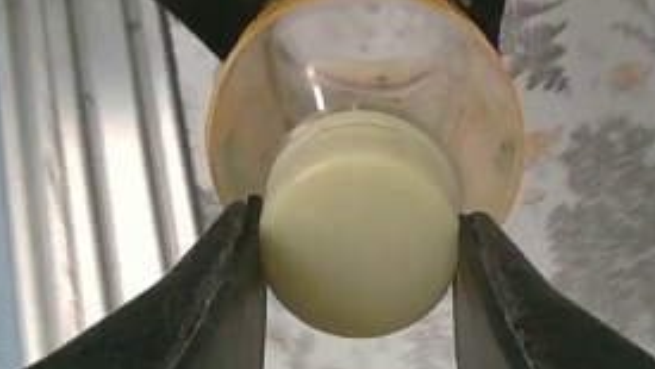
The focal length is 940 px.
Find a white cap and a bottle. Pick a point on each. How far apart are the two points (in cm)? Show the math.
White cap: pixel (363, 194), depth ≈ 13.6 cm
Bottle: pixel (363, 110), depth ≈ 15.3 cm
Gap across the image ≈ 1.2 cm
Depth gap = 15.3 − 13.6 = 1.7 cm
Distance = √(gap across the image² + depth gap²) = √(1.2² + 1.7²) = 2.1 cm
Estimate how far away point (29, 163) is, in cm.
46.6
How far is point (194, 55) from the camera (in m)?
0.48
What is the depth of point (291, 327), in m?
0.09
